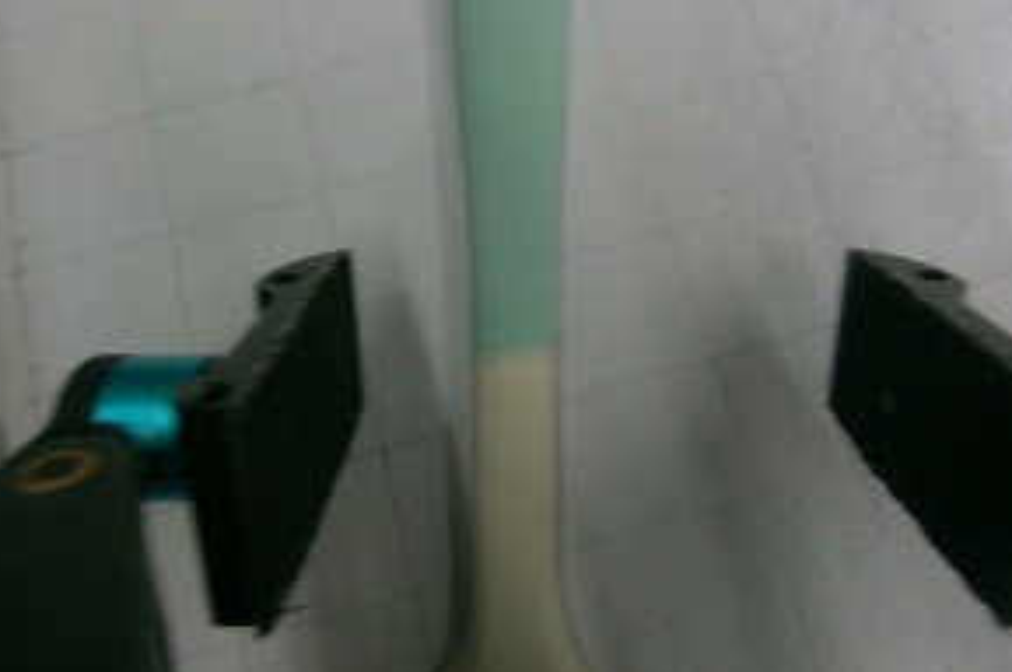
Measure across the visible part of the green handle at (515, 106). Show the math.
Physical size ≈ 1.5 cm
Opposite edges: (460, 106), (562, 106)
Size in the image = 562 − 460 = 102 px
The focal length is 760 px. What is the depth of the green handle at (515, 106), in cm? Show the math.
Distance from the camera = focal length × physical size / size in the image = 760 × 1.5 / 102 = 11.2 cm
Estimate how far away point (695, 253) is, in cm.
11.2
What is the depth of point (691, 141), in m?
0.116
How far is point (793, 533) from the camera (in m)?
0.102
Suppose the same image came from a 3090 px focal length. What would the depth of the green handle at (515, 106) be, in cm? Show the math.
Distance from the camera = focal length × physical size / size in the image = 3090 × 1.5 / 102 = 45.4 cm
